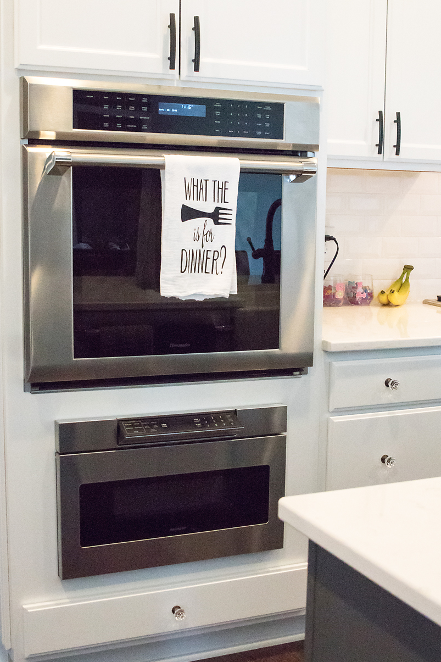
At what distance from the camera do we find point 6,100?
187 cm

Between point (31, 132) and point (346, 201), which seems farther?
point (346, 201)

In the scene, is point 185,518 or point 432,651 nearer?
point 432,651

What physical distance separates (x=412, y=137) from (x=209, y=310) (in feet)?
3.47

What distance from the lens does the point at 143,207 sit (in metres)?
1.99

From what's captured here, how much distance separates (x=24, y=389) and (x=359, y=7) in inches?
62.4

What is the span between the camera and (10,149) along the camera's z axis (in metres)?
1.89

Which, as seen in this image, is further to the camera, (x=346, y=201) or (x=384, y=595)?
(x=346, y=201)

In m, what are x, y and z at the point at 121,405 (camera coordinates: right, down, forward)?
(-0.25, 0.19, 2.08)

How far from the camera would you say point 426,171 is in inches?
109

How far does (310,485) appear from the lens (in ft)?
7.66

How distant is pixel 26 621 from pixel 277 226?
121 centimetres

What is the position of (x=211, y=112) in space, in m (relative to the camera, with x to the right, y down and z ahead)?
(-0.02, -0.56, 2.05)

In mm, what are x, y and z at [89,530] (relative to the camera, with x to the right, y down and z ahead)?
(-338, 516, 2095)

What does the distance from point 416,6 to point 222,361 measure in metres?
1.39

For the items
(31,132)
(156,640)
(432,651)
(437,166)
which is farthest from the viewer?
(437,166)

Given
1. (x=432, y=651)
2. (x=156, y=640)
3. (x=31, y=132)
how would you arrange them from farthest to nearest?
(x=156, y=640) > (x=31, y=132) > (x=432, y=651)

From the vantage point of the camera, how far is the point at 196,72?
203 centimetres

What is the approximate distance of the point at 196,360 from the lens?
2.12 m

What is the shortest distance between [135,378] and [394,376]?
783 millimetres

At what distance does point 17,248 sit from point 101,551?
0.81m

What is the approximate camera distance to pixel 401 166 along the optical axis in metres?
2.72

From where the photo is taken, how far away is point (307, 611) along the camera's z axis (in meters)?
1.06
